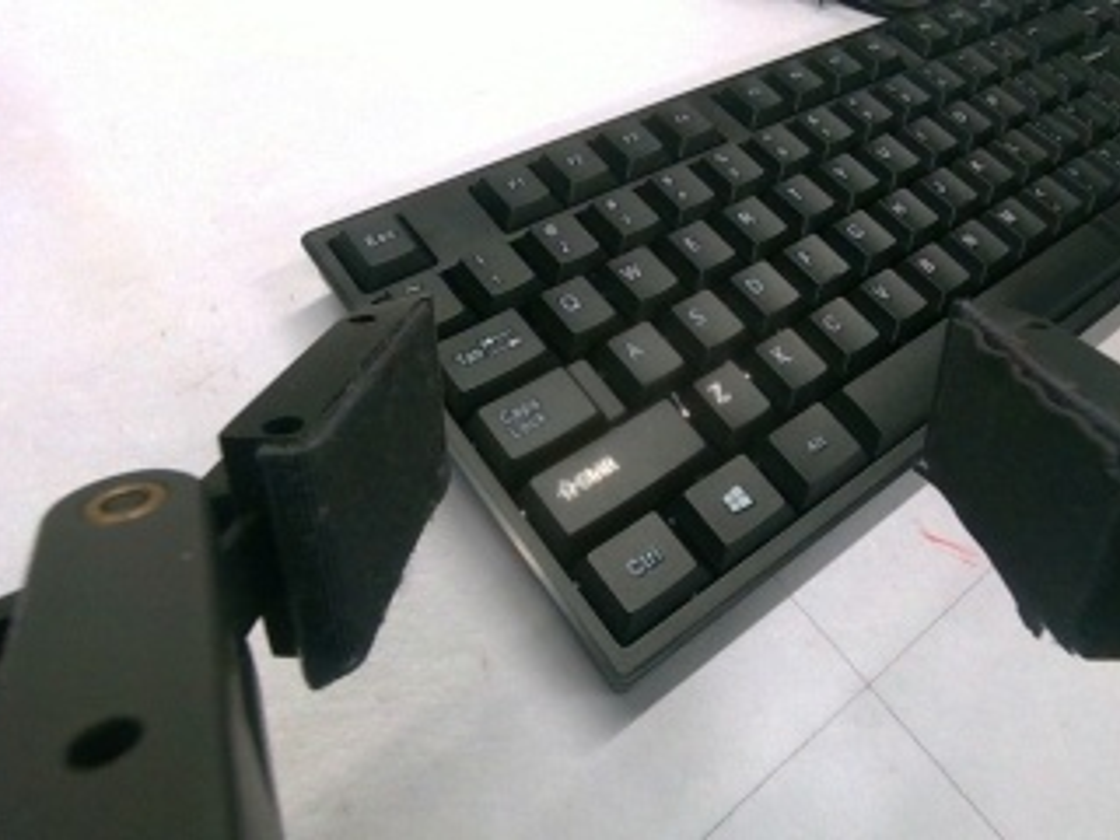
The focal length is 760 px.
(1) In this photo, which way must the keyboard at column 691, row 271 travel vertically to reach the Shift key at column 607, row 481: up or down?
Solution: down
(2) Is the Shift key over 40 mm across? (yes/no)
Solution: No.
